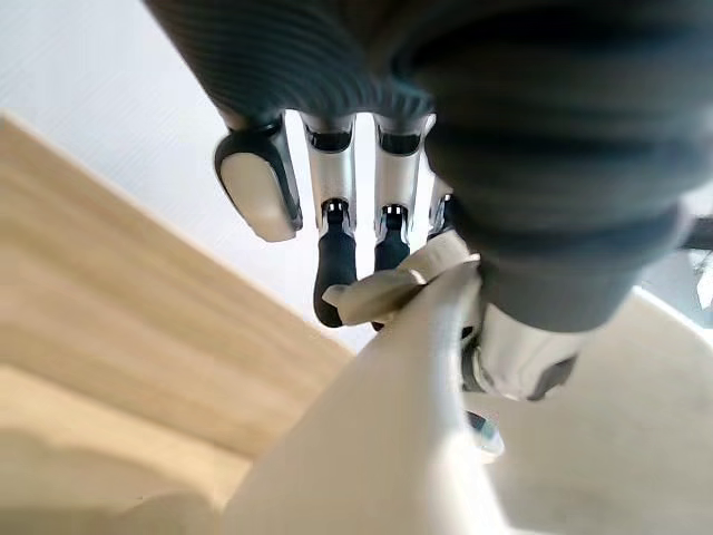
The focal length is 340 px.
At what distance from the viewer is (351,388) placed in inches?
3.10

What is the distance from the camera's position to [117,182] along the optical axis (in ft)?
0.466

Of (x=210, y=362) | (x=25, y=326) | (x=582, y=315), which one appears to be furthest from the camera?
(x=210, y=362)

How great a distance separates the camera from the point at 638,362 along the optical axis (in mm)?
108

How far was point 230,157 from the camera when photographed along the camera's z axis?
82mm

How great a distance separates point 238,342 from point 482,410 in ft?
0.290

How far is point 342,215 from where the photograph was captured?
0.448 feet

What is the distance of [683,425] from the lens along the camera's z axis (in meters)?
0.106

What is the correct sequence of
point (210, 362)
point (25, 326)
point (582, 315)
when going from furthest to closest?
point (210, 362)
point (25, 326)
point (582, 315)

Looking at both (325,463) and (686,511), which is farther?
(686,511)

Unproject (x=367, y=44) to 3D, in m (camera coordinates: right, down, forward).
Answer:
(0.000, -0.038, 0.055)

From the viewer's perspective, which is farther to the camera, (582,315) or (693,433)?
(693,433)

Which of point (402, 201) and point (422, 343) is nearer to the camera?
point (422, 343)

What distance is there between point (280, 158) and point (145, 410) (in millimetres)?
93

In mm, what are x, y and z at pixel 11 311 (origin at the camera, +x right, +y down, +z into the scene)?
(-97, 10, 92)

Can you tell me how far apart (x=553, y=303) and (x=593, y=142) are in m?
0.028

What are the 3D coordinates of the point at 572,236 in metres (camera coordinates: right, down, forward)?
(0.033, -0.006, 0.054)

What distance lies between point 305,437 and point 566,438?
88 millimetres

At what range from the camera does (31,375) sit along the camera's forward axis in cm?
9.5

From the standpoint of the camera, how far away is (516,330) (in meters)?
0.068

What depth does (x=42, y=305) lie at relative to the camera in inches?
3.75

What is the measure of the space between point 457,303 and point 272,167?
0.056m

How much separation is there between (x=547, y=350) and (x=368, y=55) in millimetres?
65
